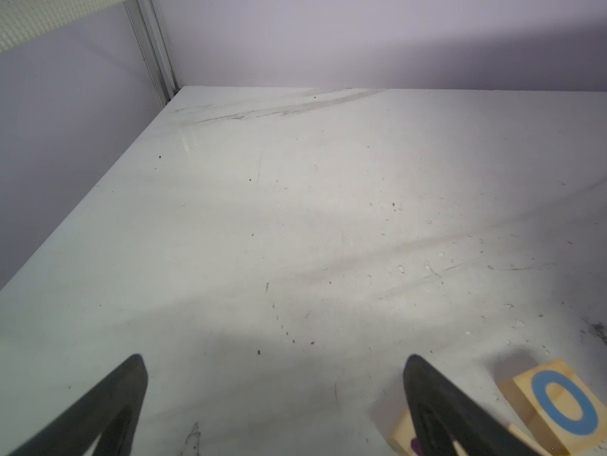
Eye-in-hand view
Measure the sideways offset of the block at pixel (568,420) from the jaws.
Measured left/right from the fingertips, the block at pixel (568,420) sits 5.1 in to the right.

